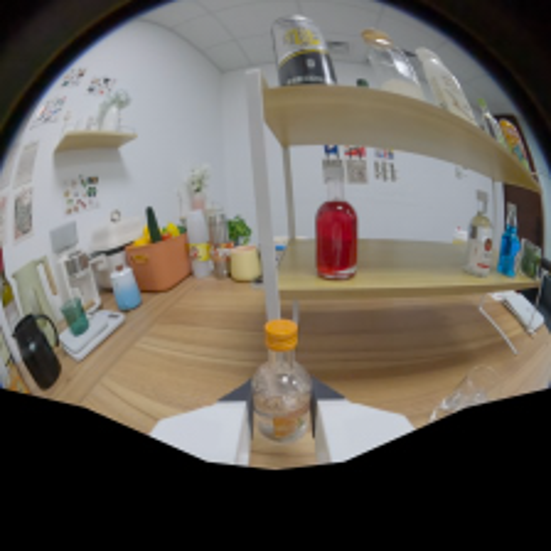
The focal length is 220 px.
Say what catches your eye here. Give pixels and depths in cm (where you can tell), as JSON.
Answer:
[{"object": "orange tub", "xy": [158, 261], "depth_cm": 54.4}, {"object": "wooden shelf", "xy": [407, 284], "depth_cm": 16.4}, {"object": "small clear bottle", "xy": [281, 392]}, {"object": "wooden counter", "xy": [185, 357], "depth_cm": 32.2}, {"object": "red bottle", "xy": [335, 239], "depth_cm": 17.1}, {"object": "white post", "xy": [259, 185], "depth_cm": 14.6}]

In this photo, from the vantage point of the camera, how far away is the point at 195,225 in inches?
24.28

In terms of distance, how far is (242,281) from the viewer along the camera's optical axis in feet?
2.041

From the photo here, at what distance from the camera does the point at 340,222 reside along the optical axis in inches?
6.57

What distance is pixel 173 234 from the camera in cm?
60.1

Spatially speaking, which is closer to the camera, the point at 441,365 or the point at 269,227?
the point at 269,227

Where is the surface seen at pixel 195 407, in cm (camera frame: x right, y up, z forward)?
(-10.4, -16.9, 22.8)

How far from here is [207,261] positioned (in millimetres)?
662

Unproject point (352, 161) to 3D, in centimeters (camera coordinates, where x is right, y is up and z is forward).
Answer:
(70.4, 105.7, 166.4)

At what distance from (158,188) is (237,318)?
996 mm

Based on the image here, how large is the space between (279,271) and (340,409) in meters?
0.152

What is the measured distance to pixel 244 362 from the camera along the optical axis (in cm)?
31.1

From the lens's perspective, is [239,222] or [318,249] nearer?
[318,249]

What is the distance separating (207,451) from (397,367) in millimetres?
302

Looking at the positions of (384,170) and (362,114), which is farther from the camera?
(384,170)

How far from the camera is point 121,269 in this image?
0.477 metres

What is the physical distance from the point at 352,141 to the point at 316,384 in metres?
0.312

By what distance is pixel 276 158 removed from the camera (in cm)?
177.4
